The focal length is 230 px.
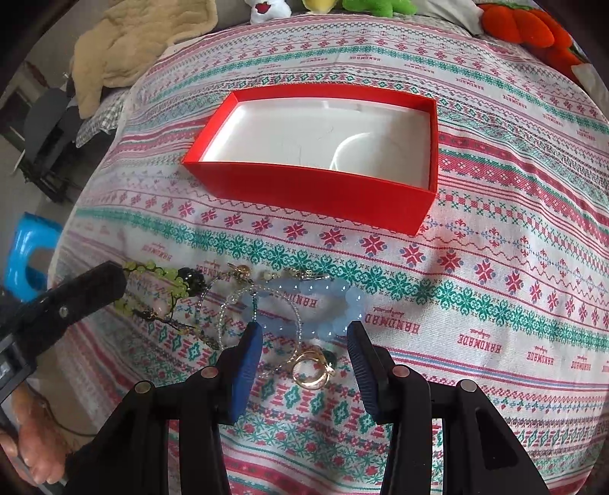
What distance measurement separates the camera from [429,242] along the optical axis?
149 millimetres

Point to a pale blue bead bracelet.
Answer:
(335, 309)

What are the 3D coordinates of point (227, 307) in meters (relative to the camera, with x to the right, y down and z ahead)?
(-0.058, 0.030, 0.167)

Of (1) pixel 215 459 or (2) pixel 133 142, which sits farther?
(2) pixel 133 142

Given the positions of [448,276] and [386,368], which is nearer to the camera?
[386,368]

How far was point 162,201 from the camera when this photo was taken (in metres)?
0.20

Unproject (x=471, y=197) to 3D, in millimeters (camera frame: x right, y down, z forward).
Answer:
(132, -56, 148)

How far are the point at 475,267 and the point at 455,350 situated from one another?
0.06 m

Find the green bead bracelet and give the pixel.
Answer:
(160, 282)

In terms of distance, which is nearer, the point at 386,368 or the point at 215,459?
the point at 215,459

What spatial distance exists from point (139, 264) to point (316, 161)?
0.19 meters

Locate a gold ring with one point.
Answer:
(312, 375)

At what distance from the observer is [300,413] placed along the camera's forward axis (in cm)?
13.2

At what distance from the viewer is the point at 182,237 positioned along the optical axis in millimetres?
193

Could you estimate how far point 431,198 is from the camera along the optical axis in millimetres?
106

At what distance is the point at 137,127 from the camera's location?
0.30 meters

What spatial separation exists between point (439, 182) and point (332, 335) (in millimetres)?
148

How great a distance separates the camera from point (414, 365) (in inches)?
4.95

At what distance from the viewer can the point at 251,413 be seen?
13.0cm

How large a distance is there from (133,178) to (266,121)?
192 mm
